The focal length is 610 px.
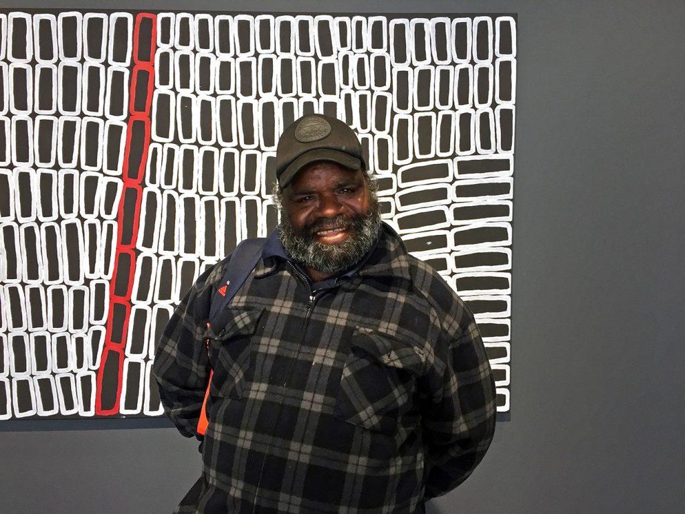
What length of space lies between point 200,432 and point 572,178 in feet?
3.77

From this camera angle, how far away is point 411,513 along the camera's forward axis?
122 centimetres

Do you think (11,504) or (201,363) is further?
(11,504)

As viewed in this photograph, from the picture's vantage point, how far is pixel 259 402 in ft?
3.83

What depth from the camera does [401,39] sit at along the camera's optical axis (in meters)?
1.57

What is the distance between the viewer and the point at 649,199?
66.0 inches

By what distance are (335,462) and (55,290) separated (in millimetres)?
897

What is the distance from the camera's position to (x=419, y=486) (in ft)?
3.99

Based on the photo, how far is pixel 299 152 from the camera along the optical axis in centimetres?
120

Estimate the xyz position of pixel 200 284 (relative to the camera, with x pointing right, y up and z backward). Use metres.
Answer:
(-0.32, -0.06, -1.36)

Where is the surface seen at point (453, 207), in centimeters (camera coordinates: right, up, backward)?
(29, 13, -161)

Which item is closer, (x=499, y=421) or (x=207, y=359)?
(x=207, y=359)

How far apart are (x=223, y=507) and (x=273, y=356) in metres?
0.31

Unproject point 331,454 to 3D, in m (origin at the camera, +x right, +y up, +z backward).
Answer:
(-0.02, -0.37, -1.14)

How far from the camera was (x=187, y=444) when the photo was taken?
167 cm

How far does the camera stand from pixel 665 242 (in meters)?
1.69

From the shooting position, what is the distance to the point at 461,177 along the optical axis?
5.26 ft

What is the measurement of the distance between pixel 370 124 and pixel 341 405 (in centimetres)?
77

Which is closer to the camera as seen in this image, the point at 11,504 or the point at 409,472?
the point at 409,472

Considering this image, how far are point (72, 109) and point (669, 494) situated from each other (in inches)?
76.5

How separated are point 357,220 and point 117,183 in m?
0.71
